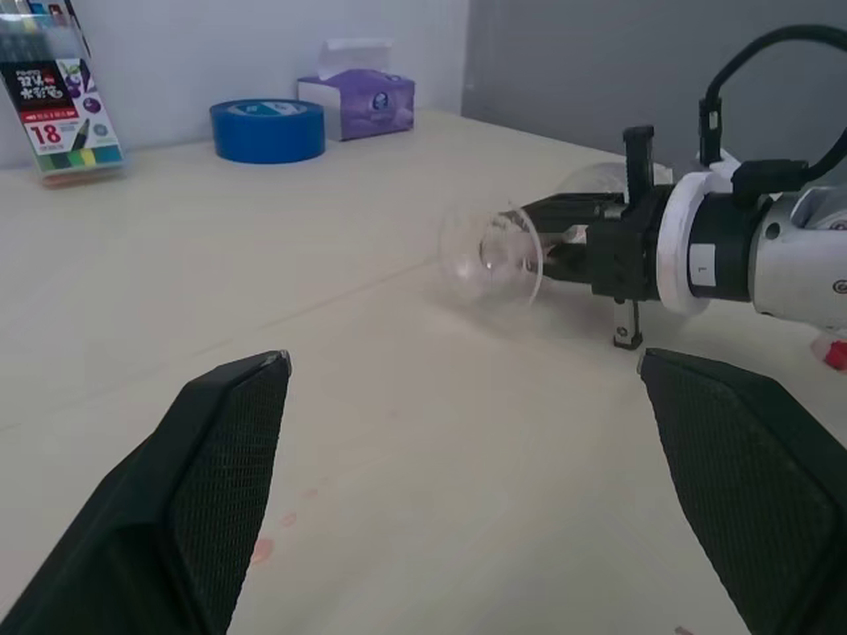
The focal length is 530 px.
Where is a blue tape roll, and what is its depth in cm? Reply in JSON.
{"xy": [257, 131], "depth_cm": 52.7}
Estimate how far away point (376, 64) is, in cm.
67.0
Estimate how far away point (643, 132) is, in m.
0.24
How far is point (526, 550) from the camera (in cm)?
17.6
